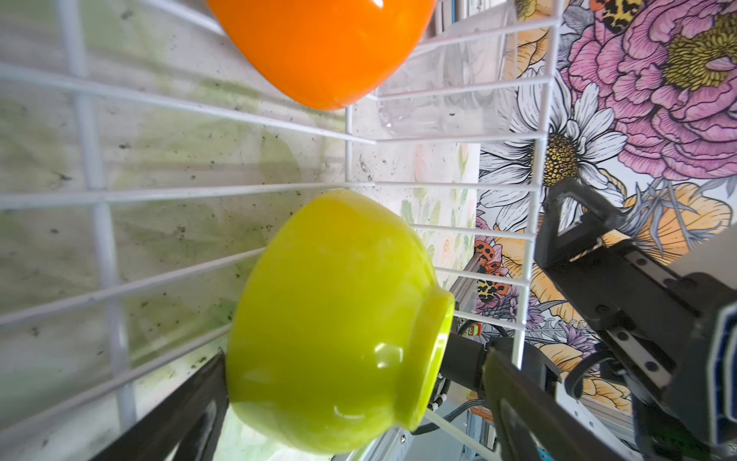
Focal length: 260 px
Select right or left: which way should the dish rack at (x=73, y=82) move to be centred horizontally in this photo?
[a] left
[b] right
[b]
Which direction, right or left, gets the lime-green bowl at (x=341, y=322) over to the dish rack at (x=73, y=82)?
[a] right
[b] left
[b]
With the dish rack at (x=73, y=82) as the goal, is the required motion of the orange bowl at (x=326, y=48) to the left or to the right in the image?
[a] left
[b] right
[a]
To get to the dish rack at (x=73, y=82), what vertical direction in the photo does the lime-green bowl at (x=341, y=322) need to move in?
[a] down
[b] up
[b]
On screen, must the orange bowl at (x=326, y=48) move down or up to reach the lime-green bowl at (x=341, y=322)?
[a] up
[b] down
[b]
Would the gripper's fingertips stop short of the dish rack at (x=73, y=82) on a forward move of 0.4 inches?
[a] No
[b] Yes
[b]
